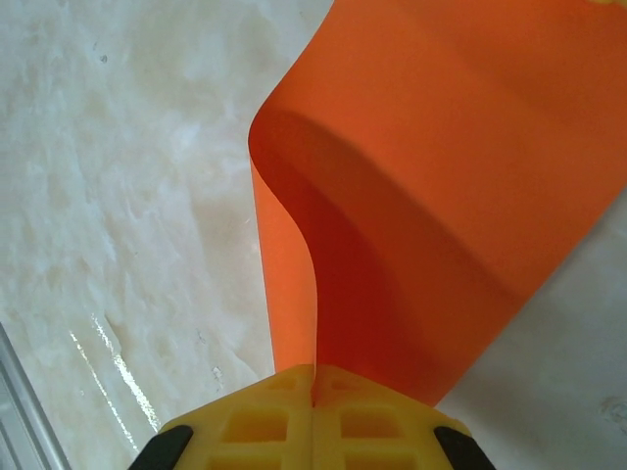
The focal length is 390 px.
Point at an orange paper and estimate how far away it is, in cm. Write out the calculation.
Pixel: (438, 146)
Opposite edges: (257, 202), (610, 202)
Span in the image = 610 − 257 = 353 px
Real span ≈ 10.1 cm
Distance from the camera = focal length × real span ÷ span in the image = 390 × 10.1 ÷ 353 = 11.2 cm
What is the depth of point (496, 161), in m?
0.098
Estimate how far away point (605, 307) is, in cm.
8.9
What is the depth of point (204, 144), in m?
0.148
